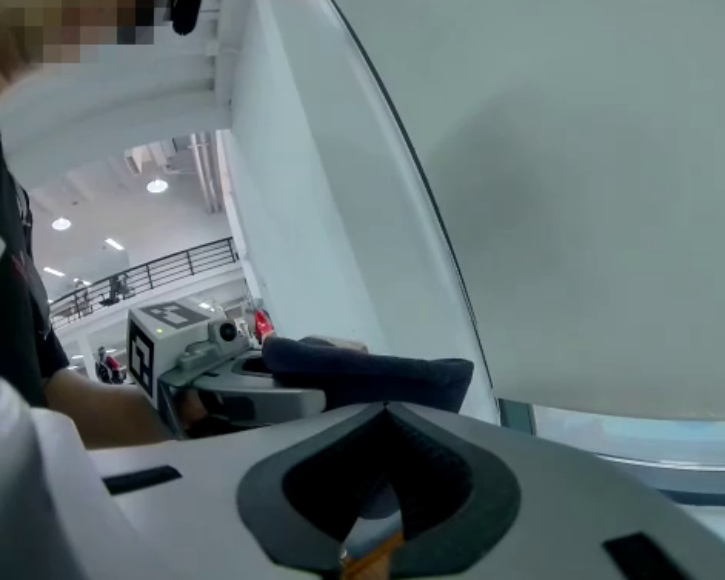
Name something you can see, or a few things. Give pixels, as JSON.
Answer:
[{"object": "cloth", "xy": [371, 373]}]

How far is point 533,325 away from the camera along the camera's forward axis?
37.0cm

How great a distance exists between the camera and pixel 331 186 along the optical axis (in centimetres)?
43.6

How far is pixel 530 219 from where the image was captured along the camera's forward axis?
32.6 cm

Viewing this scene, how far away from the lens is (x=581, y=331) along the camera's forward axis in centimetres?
29.1

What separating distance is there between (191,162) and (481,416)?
7.396 metres

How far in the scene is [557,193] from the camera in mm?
273

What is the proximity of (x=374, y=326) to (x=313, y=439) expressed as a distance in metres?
0.384

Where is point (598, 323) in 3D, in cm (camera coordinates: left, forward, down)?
(-37.6, 26.3, 5.5)

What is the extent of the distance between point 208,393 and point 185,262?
739.5 centimetres

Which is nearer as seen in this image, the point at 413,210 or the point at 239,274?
the point at 413,210

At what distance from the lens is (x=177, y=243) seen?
5.565 m

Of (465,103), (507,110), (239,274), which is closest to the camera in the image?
(507,110)

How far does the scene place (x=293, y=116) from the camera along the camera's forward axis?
0.493 metres

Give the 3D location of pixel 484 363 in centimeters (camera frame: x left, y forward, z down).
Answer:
(-30.4, 52.3, 18.9)

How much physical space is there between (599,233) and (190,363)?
0.510 metres

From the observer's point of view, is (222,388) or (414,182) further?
(414,182)

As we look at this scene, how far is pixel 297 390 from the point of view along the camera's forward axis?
0.150 metres
